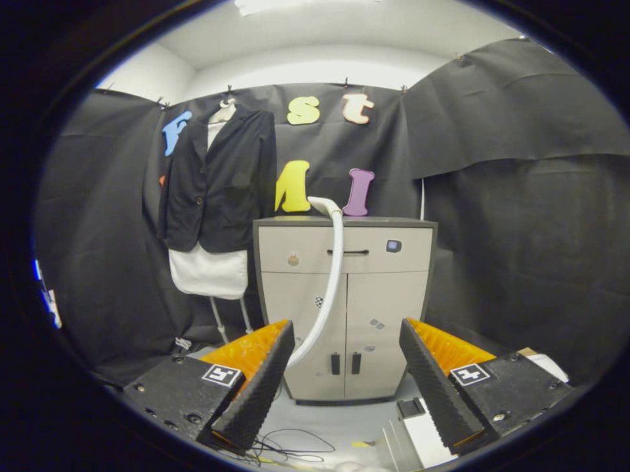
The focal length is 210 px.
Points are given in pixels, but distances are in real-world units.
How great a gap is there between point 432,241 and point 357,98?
1.112 meters

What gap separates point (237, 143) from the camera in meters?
0.658

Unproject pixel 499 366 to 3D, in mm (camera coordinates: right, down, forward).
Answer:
(79, 67, 50)

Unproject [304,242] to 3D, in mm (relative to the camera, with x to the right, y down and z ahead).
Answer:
(-28, 21, 585)

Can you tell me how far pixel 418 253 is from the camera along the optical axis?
57.0 centimetres

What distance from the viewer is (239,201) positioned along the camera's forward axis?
2.156ft

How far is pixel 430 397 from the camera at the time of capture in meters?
0.062

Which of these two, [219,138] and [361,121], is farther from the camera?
[361,121]

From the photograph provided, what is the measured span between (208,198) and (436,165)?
97.1cm

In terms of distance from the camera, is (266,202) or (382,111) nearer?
(266,202)

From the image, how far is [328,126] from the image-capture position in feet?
3.555

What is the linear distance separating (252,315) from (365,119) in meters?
1.448

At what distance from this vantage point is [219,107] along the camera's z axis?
670mm

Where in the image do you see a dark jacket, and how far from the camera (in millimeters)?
(219, 183), 655 millimeters

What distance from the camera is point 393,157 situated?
1133 millimetres

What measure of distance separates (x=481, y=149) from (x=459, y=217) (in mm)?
373

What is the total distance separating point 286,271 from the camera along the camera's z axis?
601 millimetres

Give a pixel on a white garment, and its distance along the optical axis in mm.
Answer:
(209, 273), 651 mm

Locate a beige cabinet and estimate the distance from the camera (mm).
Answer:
(377, 288), 593 mm
